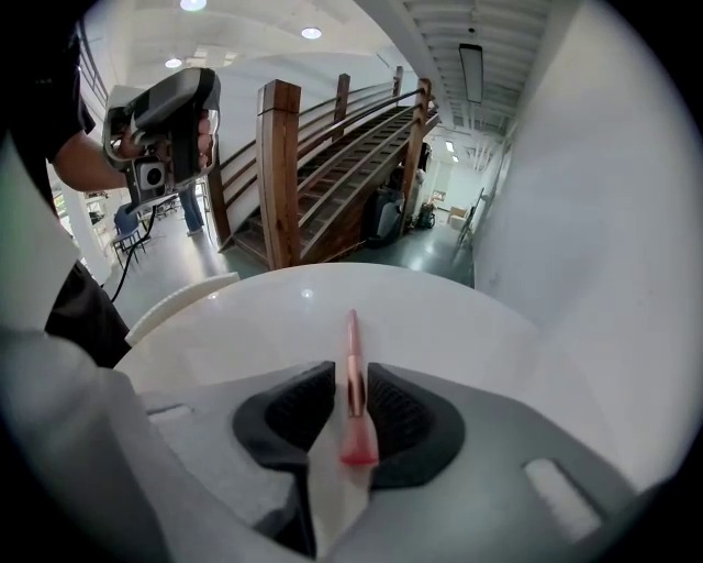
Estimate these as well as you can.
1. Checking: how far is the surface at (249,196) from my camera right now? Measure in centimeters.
185.8 cm
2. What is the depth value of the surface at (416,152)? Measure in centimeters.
202.3 cm
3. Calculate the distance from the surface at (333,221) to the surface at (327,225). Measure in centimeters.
7.7 cm
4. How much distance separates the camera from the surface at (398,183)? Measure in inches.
93.5 in
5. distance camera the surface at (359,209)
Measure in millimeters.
1758 mm
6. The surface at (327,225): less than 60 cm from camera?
no
